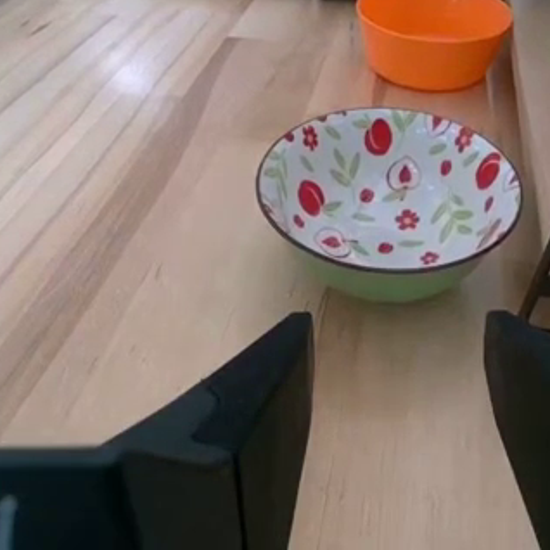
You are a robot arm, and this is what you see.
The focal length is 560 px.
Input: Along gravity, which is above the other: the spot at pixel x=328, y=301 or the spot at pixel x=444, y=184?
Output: The spot at pixel x=444, y=184 is higher.
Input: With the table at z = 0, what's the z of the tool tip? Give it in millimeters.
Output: The drop is 121 mm.
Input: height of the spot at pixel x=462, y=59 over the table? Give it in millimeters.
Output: It's 30 mm up.
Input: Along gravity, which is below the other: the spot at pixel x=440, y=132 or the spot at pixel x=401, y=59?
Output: The spot at pixel x=401, y=59 is lower.
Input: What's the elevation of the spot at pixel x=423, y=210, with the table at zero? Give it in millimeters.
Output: Its height is 15 mm.
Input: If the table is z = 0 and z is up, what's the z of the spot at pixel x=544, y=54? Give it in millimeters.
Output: Its height is 43 mm.
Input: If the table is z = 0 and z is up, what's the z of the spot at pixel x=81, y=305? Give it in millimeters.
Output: It's 0 mm up.
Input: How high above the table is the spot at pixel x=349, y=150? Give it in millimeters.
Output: Its height is 38 mm.
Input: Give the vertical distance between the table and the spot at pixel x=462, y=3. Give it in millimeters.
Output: It's 37 mm up.
